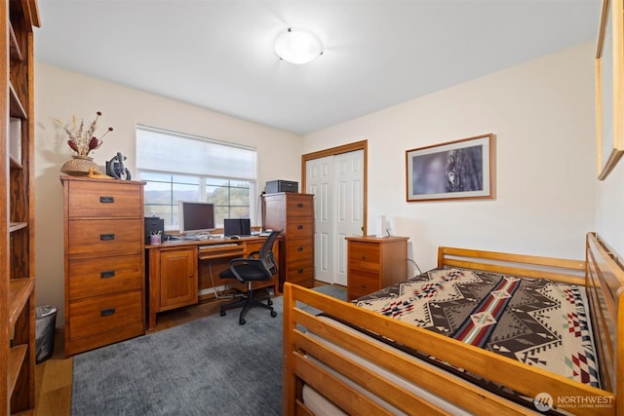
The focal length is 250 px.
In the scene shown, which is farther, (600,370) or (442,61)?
(442,61)

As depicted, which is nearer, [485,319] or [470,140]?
[485,319]

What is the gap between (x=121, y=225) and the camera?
2.21m

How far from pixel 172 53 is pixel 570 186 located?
347 cm

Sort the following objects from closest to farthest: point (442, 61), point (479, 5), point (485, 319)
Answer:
1. point (485, 319)
2. point (479, 5)
3. point (442, 61)

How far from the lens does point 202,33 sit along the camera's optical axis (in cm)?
189

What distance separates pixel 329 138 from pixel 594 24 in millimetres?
2825

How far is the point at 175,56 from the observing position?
2.16m

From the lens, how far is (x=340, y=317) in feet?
3.49

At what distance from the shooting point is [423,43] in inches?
78.6

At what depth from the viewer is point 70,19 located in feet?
5.76

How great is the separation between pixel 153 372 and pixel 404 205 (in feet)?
9.40

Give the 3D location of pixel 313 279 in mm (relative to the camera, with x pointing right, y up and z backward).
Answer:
(23, -1100, -3904)

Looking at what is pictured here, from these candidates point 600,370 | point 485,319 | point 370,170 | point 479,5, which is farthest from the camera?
point 370,170

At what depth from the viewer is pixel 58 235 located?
7.77ft

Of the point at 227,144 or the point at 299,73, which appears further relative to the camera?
the point at 227,144

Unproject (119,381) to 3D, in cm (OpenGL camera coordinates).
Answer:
(-128, -115, -168)

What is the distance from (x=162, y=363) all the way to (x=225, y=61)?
251cm

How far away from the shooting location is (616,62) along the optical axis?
2.45 feet

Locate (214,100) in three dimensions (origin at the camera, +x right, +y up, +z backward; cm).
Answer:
(-118, 129, -304)

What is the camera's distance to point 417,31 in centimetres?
187

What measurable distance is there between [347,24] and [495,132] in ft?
5.67

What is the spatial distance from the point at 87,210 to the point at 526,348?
2.93 metres
